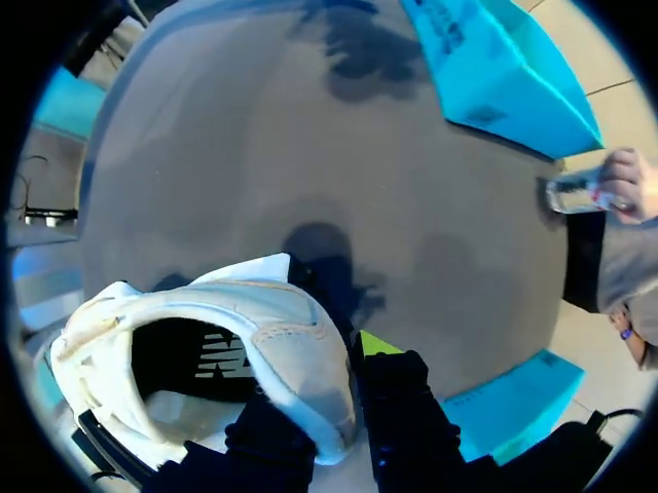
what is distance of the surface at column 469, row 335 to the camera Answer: 248 millimetres
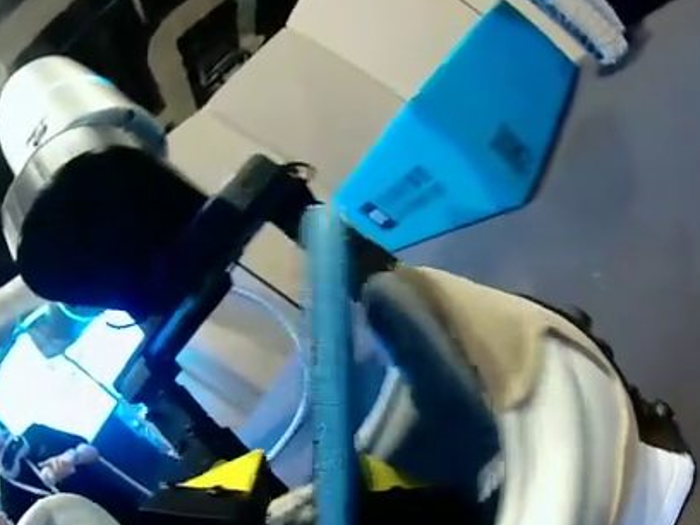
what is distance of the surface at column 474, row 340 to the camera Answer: 74 millimetres
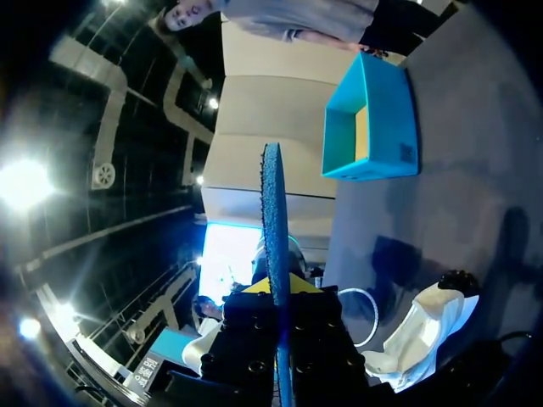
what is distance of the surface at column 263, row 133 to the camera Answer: 1913 millimetres
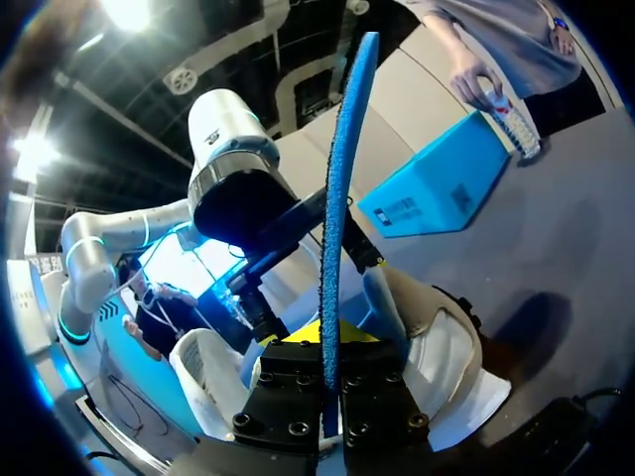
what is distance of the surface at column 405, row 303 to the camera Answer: 87 millimetres
